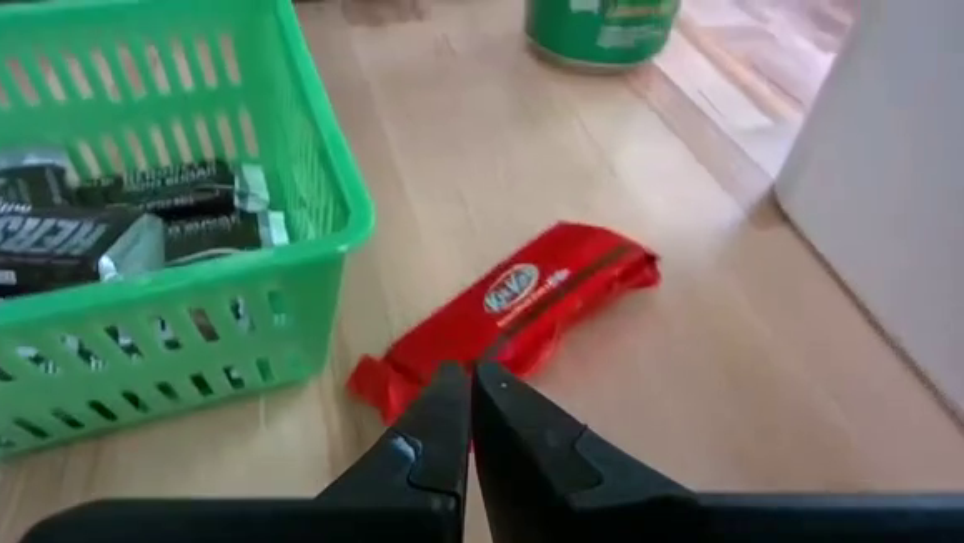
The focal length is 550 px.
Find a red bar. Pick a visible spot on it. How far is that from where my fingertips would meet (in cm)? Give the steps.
Where the fingertips would meet: pixel (479, 387), depth ≈ 10.9 cm
Red bar: pixel (397, 375), depth ≈ 13.1 cm
Forward = object depth - fingertip depth = 13.1 - 10.9 = 2.2 cm
Right of the fingertips ≈ -1.8 cm
Down from the fingertips ≈ 0.1 cm
Total distance = √(forward² + right² + down²) = √(2.2² + (-1.8)² + 0.1²) = 2.8 cm
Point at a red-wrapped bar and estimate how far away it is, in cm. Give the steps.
Pixel: (540, 292)
Edge pixels: (474, 283), (535, 370)
Apparent span = √((535 - 474)² + (370 - 283)²) = 106 px
True span ≈ 2.8 cm
Distance from the camera = focal length · true span / apparent span = 550 · 2.8 / 106 = 14.5 cm
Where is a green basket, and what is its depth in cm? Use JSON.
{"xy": [97, 217], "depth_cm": 13.0}
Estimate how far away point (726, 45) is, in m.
0.261
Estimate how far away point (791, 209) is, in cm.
18.0
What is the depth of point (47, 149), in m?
0.161
